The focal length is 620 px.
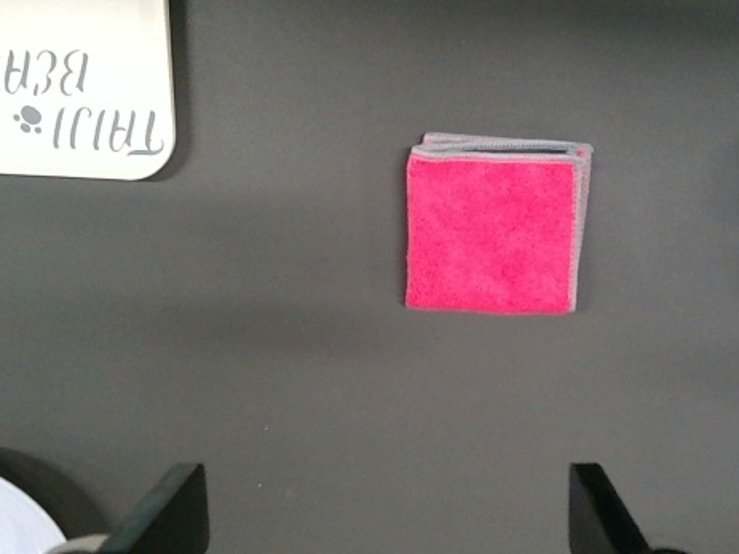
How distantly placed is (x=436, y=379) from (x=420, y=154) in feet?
0.565

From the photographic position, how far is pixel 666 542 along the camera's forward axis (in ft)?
1.600

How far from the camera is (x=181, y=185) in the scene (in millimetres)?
451

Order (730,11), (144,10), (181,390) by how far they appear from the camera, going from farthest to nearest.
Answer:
(181,390), (144,10), (730,11)

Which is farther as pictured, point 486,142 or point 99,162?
point 99,162

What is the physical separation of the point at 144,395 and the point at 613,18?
44.0 cm

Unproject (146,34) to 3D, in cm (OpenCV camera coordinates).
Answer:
(-15.0, -16.4, 42.3)

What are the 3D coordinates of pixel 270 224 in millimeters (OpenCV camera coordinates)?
(-70, -38, 451)

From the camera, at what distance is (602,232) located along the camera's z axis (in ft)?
1.398

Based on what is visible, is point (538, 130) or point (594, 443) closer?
point (538, 130)

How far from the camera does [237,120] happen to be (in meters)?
0.434

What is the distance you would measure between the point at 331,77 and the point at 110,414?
316mm

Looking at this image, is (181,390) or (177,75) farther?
(181,390)

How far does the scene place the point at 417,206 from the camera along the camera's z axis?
1.369 feet

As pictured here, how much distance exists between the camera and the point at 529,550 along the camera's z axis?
1.648ft

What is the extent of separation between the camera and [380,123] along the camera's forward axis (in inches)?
16.66

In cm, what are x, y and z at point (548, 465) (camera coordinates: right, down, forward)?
(14.1, 14.9, 48.0)

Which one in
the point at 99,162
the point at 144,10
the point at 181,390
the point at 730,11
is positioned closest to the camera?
the point at 730,11

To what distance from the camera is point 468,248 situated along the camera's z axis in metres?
0.426

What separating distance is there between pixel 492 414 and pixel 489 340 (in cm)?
6.1

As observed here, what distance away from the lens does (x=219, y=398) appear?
49.4cm

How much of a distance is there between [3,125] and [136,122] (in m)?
0.096

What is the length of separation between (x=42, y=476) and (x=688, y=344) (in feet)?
1.731
